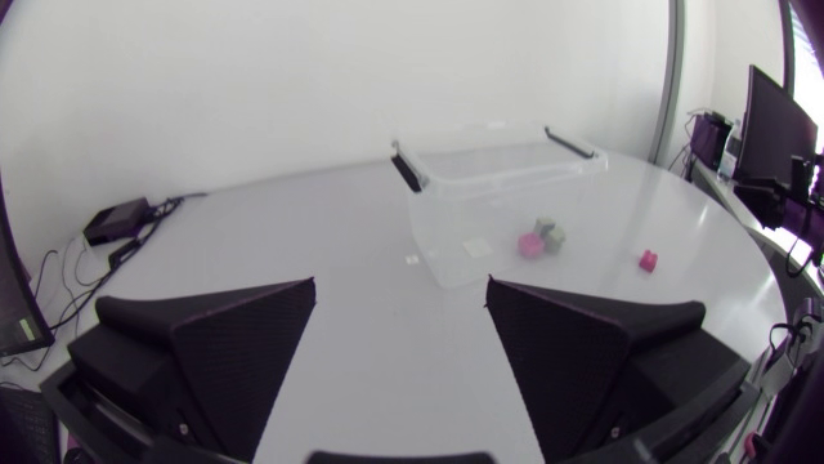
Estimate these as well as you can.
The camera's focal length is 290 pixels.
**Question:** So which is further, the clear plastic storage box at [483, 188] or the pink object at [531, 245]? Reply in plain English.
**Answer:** From the camera's viewpoint, the farther of the clear plastic storage box at [483, 188] and the pink object at [531, 245] is the pink object.

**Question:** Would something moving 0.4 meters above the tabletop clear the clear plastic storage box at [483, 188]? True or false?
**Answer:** True

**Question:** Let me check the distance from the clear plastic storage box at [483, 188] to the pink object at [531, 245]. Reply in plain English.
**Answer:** The distance separating the clear plastic storage box at [483, 188] and the pink object at [531, 245] is roughly 0.176 meters.

